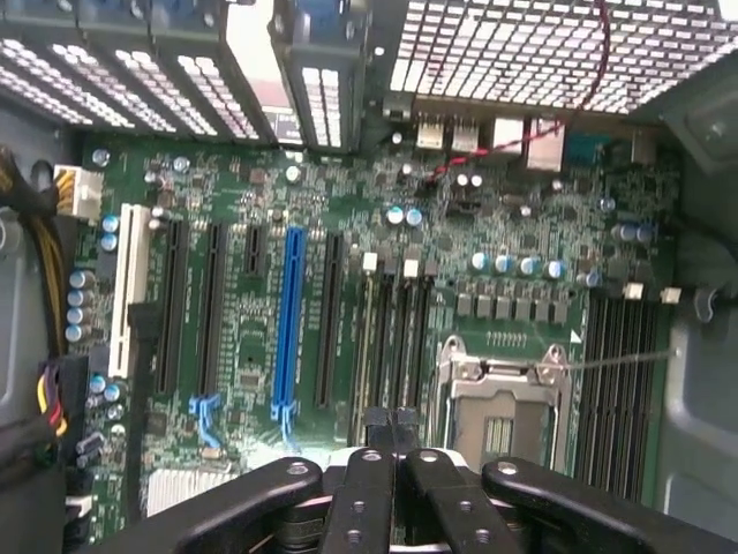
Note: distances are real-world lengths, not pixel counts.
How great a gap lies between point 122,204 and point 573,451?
26.8cm

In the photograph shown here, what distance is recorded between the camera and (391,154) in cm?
24.2

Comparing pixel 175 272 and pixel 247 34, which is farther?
pixel 175 272

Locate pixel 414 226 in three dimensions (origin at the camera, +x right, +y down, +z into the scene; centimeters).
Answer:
(2.5, -3.0, 24.2)

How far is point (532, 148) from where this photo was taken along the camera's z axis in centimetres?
21.5

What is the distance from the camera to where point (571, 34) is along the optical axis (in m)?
0.149

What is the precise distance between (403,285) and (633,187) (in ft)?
0.457

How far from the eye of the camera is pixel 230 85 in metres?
0.164

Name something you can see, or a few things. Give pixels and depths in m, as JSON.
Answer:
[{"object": "socket", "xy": [502, 404], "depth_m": 0.242}]

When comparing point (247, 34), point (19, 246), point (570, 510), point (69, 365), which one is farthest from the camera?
point (69, 365)

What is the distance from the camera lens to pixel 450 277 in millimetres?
244

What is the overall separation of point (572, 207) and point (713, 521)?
166 millimetres

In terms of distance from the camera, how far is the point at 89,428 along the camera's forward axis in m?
0.237

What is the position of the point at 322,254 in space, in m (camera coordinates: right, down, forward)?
(-0.024, -0.015, 0.241)

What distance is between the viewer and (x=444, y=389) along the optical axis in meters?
0.242

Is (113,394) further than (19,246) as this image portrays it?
Yes

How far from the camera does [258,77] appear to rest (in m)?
0.157

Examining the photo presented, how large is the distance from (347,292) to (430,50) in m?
0.122
